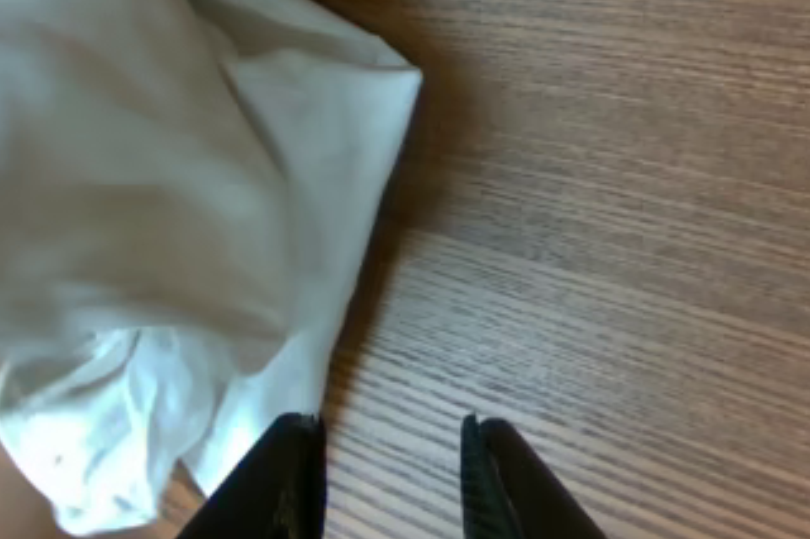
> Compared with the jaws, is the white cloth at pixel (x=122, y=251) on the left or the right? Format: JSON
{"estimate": "left"}
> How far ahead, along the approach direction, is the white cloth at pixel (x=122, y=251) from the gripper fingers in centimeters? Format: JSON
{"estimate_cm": 11.4}
